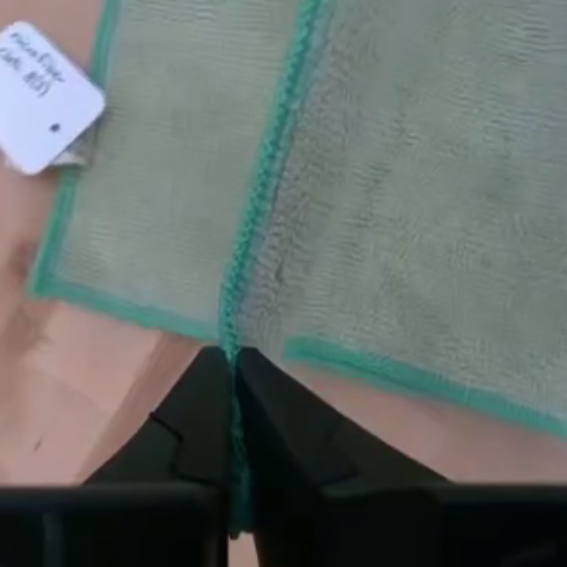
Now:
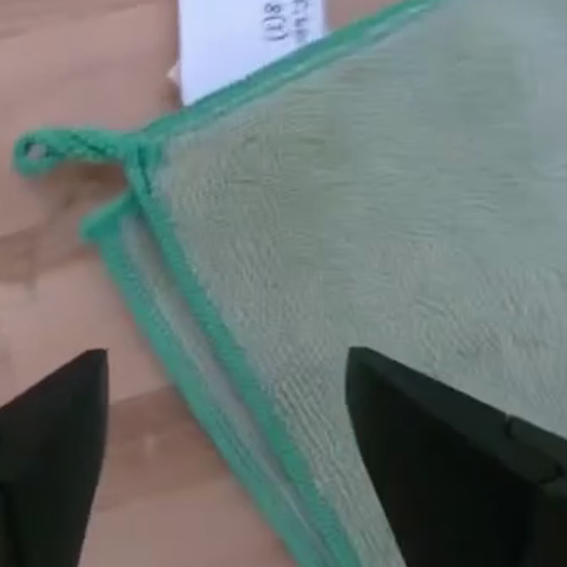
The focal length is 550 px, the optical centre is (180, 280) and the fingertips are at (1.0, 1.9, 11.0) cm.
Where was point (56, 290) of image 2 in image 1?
[60, 329]
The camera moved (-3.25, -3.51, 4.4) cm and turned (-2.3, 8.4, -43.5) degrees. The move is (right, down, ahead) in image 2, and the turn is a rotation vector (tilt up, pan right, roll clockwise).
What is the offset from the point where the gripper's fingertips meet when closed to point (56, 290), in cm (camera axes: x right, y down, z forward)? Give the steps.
In image 1: (60, 329)
Lens distortion: small
Without the rotation = (60, 329) rotated by (2.3, -8.4, 43.5) degrees = (-13, 180)
Parallax in y = 180 - 290 = -110 px
Pixels from centre = 180 - 280 = -100 px
Depth = (focal length * move down - pixels from centre * move ahead) / parallax = (550 * (-3.51) - (-100) * 4.4) / (-110) = (-1930.5 - (-440)) / (-110) = -1490.5 / (-110) = 13.6 cm
Right of the camera = (x - centre x) * depth / focal length = (56 - 180) * 13.6 / 550 = -3.1 cm
Down from the camera = (y - centre y) * depth / focal length = (290 - 280) * 13.6 / 550 = 0.2 cm
From the fingertips = (right, down, depth) - fingertips = (-3.1, 0.2, 13.6) - (1.0, 1.9, 11.0) = (-4.1, -1.7, 2.6) cm
Would the fingertips close on that exact spot? no
